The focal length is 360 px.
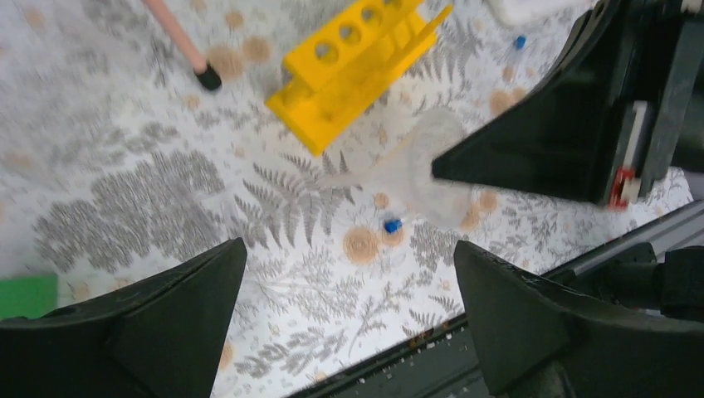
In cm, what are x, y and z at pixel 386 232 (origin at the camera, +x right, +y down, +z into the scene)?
(3.7, 3.3, 40.0)

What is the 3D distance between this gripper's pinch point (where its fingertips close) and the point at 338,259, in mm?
230

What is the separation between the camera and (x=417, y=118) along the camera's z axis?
0.439m

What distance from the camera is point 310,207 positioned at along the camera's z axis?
373 millimetres

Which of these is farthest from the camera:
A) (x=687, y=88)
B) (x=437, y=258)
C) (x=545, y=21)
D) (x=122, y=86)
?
(x=545, y=21)

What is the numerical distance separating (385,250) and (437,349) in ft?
0.415

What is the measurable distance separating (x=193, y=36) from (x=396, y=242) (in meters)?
0.302

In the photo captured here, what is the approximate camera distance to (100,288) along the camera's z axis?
0.972 feet

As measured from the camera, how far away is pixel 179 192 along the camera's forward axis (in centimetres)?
33.0

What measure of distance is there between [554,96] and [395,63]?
0.268m

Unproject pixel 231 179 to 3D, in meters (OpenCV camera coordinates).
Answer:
(-0.120, -0.023, 0.348)

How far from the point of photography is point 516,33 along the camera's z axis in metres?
0.531

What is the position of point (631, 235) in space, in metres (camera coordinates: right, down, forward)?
(0.438, 0.051, 0.556)

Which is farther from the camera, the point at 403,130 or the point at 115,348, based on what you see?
the point at 403,130

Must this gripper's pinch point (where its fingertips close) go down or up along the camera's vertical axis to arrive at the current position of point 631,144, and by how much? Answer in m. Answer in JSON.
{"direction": "up", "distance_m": 0.045}

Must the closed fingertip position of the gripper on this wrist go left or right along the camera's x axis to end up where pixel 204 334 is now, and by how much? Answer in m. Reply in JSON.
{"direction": "left", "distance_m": 0.043}

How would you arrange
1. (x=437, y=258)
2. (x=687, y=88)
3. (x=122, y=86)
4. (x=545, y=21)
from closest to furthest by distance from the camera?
(x=687, y=88), (x=122, y=86), (x=437, y=258), (x=545, y=21)

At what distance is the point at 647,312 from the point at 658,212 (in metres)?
0.206

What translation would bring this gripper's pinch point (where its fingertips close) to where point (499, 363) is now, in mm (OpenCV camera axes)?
(45, 28, -46)

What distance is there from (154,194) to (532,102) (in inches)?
12.21

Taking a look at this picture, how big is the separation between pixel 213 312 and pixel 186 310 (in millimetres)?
19

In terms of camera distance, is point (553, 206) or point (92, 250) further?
point (553, 206)

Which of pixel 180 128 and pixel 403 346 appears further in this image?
pixel 403 346

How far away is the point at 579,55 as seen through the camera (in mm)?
168

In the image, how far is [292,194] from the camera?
1.209 ft

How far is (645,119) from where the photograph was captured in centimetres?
15.6

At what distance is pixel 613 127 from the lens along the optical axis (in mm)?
165
